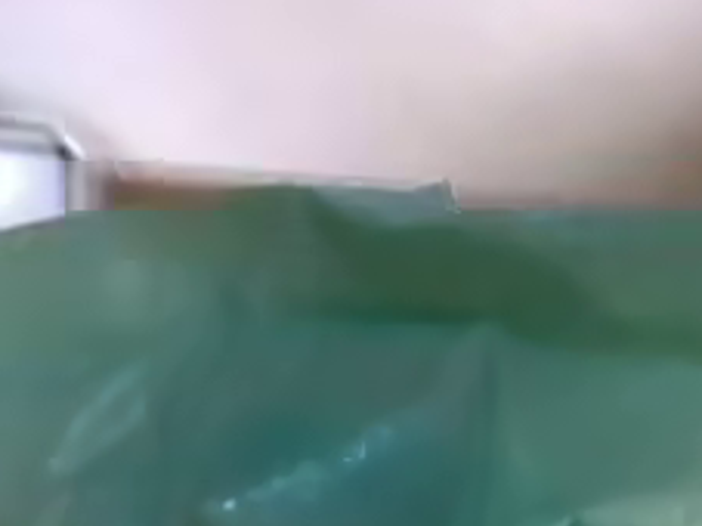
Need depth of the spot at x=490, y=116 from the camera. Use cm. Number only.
76.2
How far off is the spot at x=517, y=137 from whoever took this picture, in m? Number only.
0.804
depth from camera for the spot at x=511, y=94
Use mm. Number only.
742
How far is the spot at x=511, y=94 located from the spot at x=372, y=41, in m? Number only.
0.147
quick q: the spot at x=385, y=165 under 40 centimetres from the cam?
No.
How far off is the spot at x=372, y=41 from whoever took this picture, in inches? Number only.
25.2
